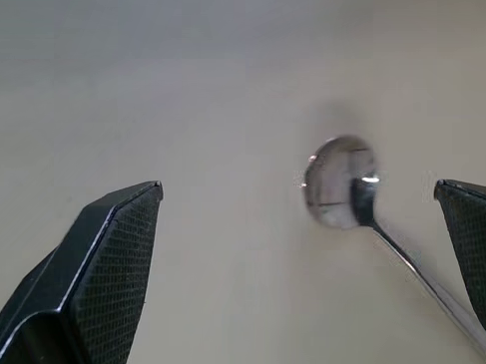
Operator: Judging by the image, how wide do you think the spoon bowl is? Answer in a sentence.
Robot: The real-world width of the spoon bowl is close to 0.040 m.
